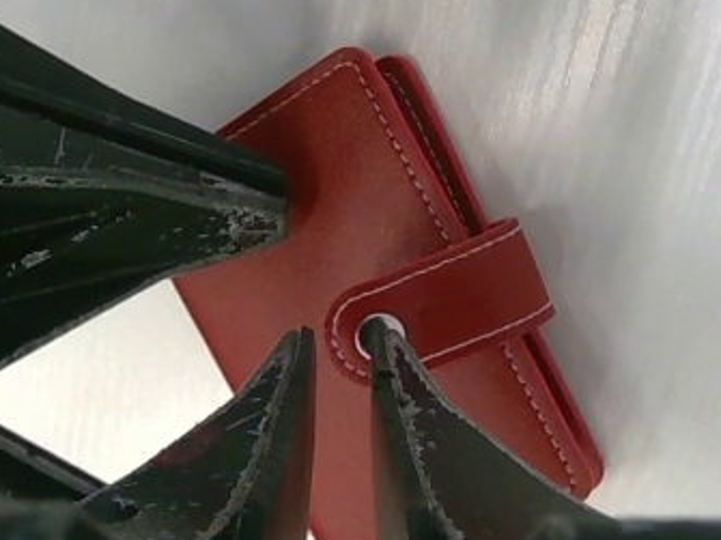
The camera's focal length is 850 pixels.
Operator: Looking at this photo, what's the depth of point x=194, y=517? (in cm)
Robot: 7.2 centimeters
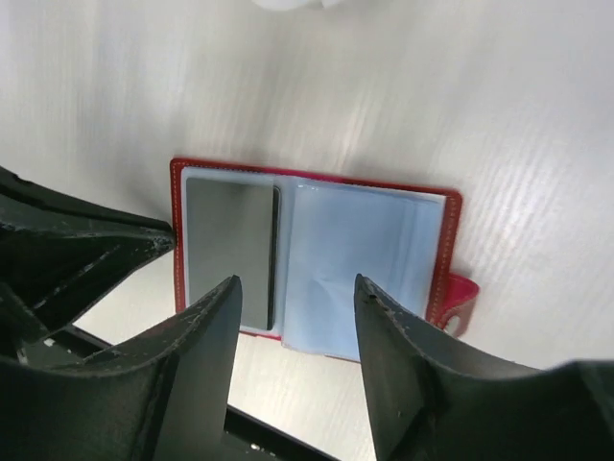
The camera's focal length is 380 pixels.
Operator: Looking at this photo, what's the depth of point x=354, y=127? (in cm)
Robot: 18.2 centimeters
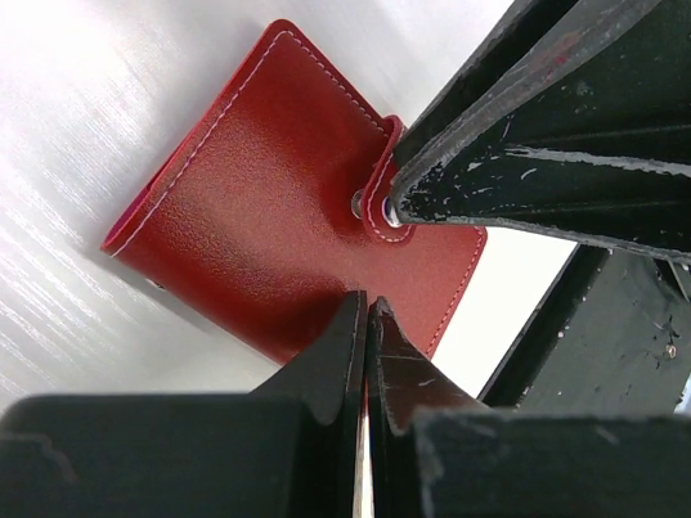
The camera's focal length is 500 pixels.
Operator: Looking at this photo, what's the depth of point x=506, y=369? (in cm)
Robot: 21.7 centimeters
